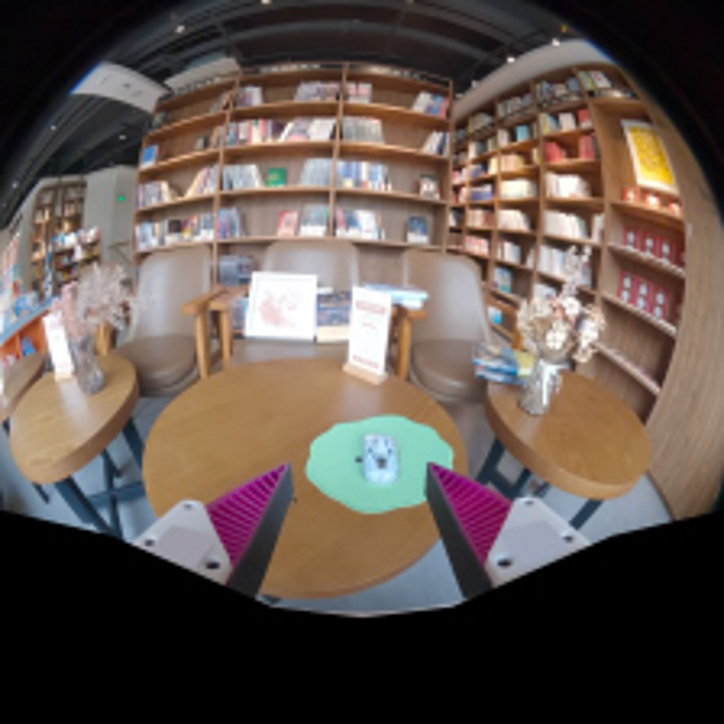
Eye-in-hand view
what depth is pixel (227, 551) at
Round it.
7 cm
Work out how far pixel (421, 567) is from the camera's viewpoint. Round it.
69 cm
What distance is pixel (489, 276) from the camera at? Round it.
309 cm
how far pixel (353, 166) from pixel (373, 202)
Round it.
41 cm
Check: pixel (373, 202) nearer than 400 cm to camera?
yes
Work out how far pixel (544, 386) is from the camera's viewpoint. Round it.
55 cm
